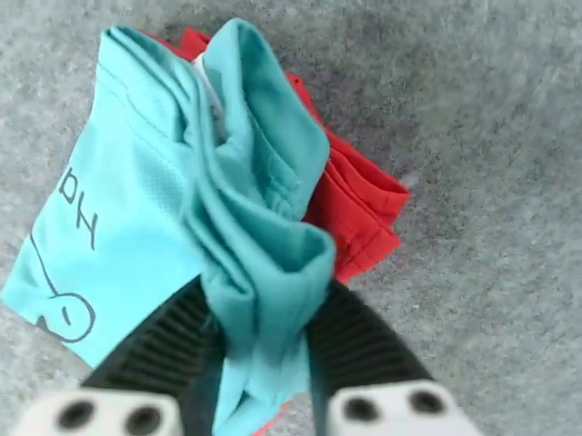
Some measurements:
Work out how far point (565, 358) is from the camera's viewpoint. I need it in inches. Leave out the unit. 8.0
Hey, which is nearer the camera, point (411, 212) or point (84, 414)? point (84, 414)
Distance to point (288, 420) exceeds distance to point (360, 75) by how much, in inches? Leave out the unit. 1.9
distance camera point (564, 419)
I need it in inches. Leave out the unit. 8.3
Depth of point (424, 287) from the viewer, in inches? Leave out the unit. 8.0
How far is point (288, 420) located from point (84, 414), in inches? Leave out the unit. 7.2
